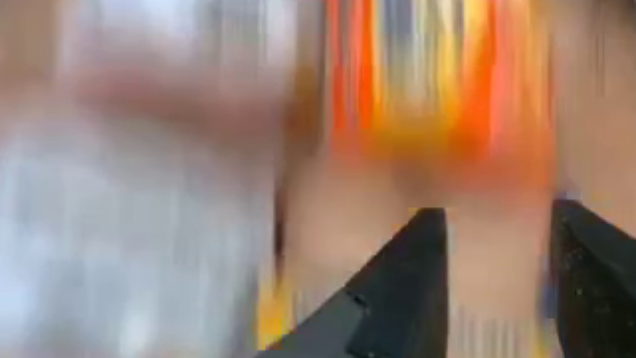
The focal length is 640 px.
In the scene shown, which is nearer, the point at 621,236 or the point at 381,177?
the point at 621,236

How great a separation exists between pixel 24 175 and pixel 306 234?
113 millimetres

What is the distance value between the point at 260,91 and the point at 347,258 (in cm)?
8.8

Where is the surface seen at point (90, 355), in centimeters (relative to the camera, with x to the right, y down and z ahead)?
(-7.9, 6.2, 24.9)

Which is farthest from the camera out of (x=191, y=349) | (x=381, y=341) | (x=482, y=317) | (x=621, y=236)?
(x=482, y=317)

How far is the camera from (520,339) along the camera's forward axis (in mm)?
302

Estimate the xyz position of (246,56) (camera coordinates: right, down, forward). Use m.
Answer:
(-0.033, -0.059, 0.314)

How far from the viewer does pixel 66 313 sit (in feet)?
0.843

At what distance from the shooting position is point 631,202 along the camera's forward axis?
0.347 m

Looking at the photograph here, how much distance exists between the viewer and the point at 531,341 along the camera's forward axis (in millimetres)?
302

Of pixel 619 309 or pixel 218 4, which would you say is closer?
pixel 619 309

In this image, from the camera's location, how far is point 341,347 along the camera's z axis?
6.4cm

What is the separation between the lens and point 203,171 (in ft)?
0.960

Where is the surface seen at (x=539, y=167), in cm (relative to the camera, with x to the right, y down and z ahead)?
(12.0, -0.6, 33.9)

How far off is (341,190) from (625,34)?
223 mm

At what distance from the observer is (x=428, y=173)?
0.315 metres

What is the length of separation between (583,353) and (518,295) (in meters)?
0.239

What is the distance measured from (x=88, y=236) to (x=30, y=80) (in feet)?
0.243

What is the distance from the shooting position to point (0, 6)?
29.8 cm

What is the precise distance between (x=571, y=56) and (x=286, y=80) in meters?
0.177

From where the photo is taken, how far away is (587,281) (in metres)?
0.080

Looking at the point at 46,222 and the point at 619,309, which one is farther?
the point at 46,222

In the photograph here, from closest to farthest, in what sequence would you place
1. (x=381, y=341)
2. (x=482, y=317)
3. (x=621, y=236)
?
(x=381, y=341) → (x=621, y=236) → (x=482, y=317)
